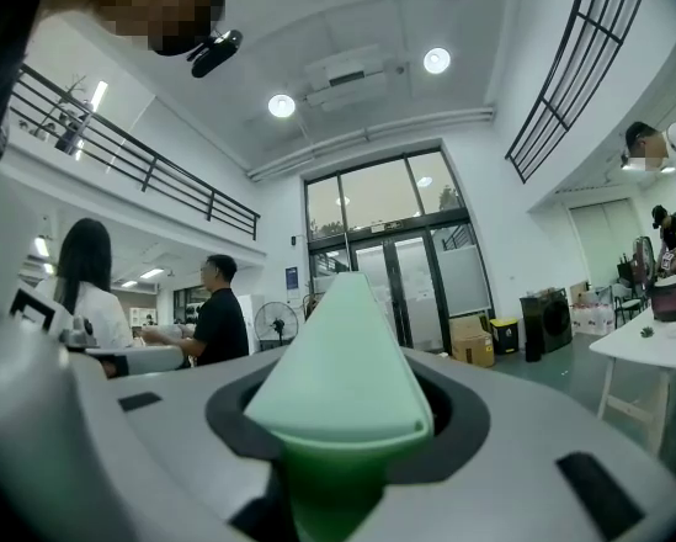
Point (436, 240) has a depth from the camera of 10.1 feet.
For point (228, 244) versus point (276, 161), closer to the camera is point (228, 244).
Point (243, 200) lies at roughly 12.6 feet from the camera.
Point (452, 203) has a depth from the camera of 10.0 feet.
